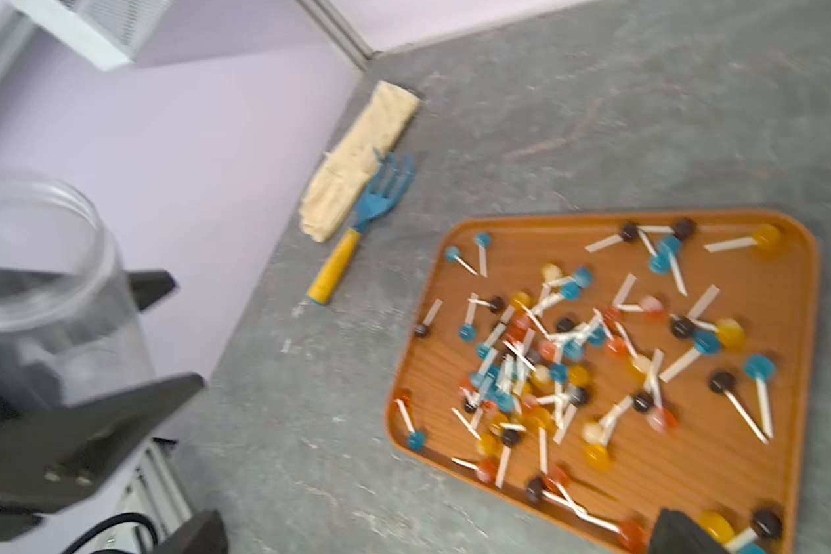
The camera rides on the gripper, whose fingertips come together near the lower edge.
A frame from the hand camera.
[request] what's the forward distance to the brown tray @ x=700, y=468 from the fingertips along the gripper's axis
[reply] approx. 5.3 in
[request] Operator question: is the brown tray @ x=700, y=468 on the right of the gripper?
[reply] yes
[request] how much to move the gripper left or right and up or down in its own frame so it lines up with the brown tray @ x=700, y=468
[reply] right by 6.3 in; down by 4.8 in
